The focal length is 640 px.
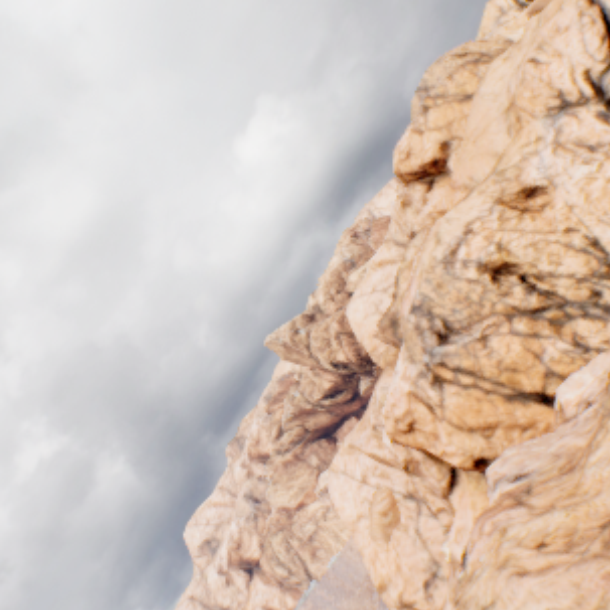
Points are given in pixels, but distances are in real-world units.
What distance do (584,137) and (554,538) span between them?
3160 centimetres

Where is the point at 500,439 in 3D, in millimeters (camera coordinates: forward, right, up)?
(51488, 13628, -9753)

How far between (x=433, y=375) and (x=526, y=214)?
1331 centimetres

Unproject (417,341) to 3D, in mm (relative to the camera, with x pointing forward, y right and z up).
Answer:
(53033, 8205, -2702)

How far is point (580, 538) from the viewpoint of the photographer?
26.7 metres

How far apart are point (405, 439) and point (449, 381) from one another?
856 centimetres

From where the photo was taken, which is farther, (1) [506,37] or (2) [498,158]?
(1) [506,37]

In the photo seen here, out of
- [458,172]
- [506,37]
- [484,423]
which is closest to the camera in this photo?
[484,423]

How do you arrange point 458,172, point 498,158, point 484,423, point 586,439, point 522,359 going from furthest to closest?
1. point 458,172
2. point 498,158
3. point 484,423
4. point 522,359
5. point 586,439

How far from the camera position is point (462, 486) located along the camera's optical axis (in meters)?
57.7

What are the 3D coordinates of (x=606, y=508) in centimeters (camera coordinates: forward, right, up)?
(2713, 1082, -751)

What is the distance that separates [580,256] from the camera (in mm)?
48057

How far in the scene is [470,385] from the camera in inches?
2002

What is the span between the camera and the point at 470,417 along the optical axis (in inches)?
2039

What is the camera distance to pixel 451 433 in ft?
174

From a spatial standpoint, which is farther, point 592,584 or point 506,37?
point 506,37

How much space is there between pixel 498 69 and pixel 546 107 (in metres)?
9.78

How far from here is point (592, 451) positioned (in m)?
30.5

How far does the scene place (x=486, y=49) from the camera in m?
72.2

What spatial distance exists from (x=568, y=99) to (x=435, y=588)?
49.9 m

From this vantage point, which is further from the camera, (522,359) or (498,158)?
(498,158)

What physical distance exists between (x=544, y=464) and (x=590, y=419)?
3.08 meters

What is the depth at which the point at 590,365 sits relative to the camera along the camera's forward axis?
39706 mm
